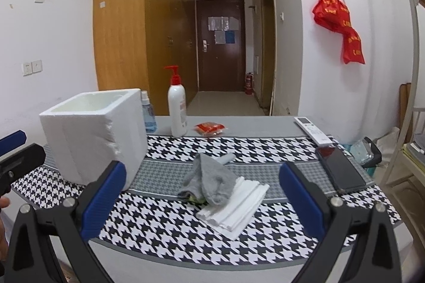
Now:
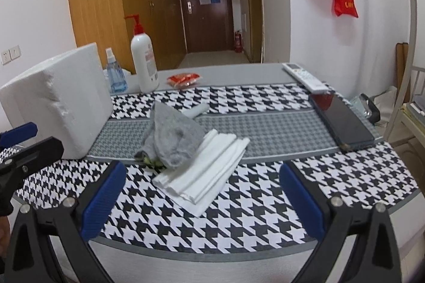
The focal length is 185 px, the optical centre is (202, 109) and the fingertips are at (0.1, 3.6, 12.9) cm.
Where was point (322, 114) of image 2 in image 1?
[325, 165]
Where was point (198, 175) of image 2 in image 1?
[232, 210]
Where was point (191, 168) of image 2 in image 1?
[227, 206]
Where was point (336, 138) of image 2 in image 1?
[334, 184]
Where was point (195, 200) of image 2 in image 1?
[231, 228]
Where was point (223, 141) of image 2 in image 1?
[249, 186]
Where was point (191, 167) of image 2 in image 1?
[227, 205]
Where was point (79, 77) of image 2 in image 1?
[128, 121]
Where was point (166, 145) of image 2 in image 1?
[209, 188]
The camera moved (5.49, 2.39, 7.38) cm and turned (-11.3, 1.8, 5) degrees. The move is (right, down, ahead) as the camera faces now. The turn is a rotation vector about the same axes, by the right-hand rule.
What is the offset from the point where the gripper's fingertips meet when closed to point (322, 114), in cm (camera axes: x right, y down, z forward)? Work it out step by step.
Same point in image 1: (325, 165)
Lens distortion: too large to triangulate
Depth ≈ 27.6 cm
Right of the camera ≈ 21.2 cm
Down from the camera ≈ 0.9 cm
Offset = (right, down, depth) - fingertips = (21.2, 0.9, 27.6) - (0.1, 3.6, 12.9) = (21.1, -2.7, 14.7) cm
If I closed now, would that point be between the fingertips? no
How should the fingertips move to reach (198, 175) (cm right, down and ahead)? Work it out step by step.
Same point in image 1: (232, 210)
Lens distortion: too large to triangulate
Depth ≈ 20.7 cm
Right of the camera ≈ -0.4 cm
Down from the camera ≈ 7.7 cm
Offset = (right, down, depth) - fingertips = (-0.4, 7.7, 20.7) - (0.1, 3.6, 12.9) = (-0.5, 4.1, 7.8) cm
If I closed now, would that point be between the fingertips? no
